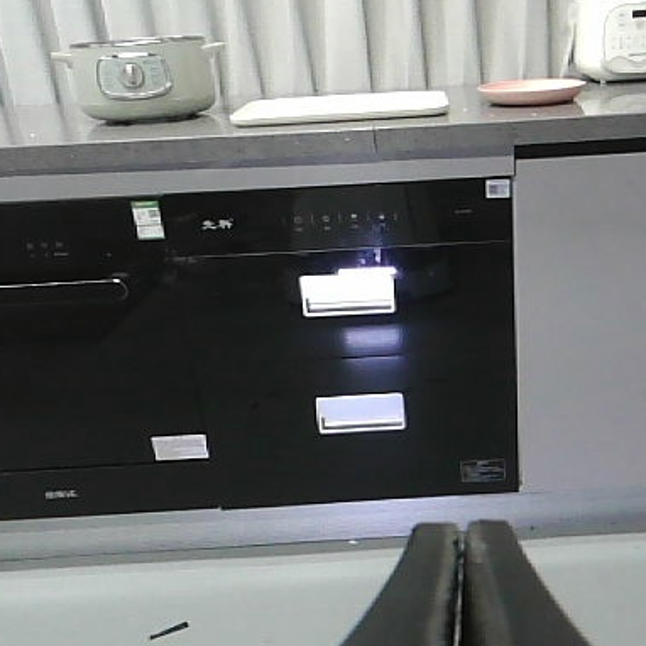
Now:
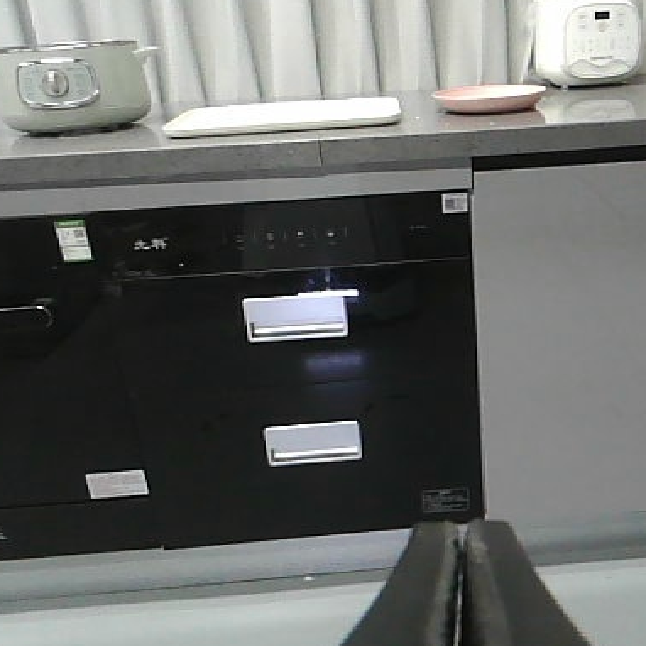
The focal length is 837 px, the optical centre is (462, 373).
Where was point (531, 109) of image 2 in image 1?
[571, 101]
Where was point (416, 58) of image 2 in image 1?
[462, 54]
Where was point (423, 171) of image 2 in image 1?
[469, 159]
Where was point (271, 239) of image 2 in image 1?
[327, 221]
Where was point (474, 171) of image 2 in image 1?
[516, 159]
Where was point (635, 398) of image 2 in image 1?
out of view
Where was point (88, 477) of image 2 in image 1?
[154, 440]
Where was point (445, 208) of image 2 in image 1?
[489, 194]
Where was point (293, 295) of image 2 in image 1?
[346, 273]
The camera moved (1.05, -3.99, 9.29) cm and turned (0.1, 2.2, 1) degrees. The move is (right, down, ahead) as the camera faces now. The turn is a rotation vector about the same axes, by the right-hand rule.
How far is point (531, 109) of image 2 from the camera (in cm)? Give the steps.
Match in image 1: (571, 101)
Lens distortion: small
Without the rotation = (571, 101) rotated by (-0.1, -2.2, -1) degrees = (534, 102)
Disparity in y = 102 − 109 = -7 px, too small to triangulate
Depth by eye ≈ 141.8 cm
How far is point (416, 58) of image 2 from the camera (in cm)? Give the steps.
Match in image 1: (462, 54)
Lens distortion: small
Without the rotation = (462, 54) rotated by (-0.1, -2.2, -1) degrees = (424, 56)
Disparity in x = 424 − 416 = 8 px, too small to triangulate
Depth by eye ≈ 179.1 cm
